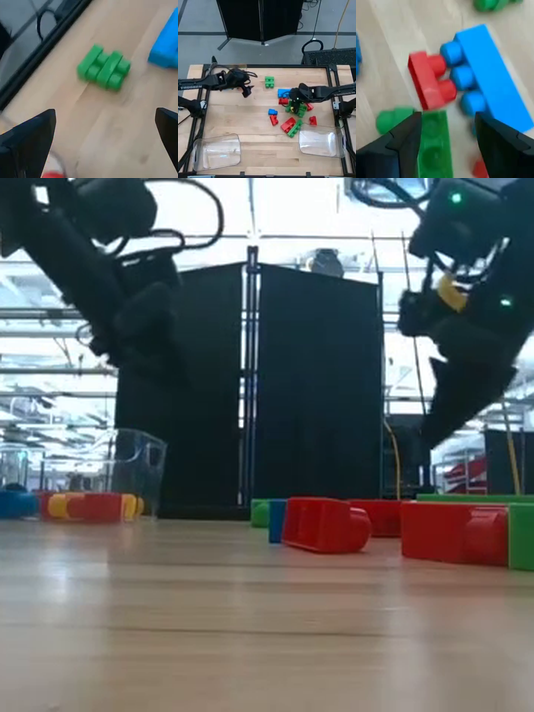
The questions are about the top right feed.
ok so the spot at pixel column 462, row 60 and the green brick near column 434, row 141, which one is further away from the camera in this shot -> The spot at pixel column 462, row 60, it's more distant.
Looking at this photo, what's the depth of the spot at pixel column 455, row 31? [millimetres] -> About 218 mm.
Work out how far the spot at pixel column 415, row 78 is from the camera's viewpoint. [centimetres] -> Estimated at 17.6 cm.
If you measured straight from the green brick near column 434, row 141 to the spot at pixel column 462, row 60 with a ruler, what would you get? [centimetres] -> My estimate is 9.5 cm.
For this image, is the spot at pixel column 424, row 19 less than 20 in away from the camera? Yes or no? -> Yes.
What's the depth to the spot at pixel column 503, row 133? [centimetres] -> Roughly 7.5 cm.
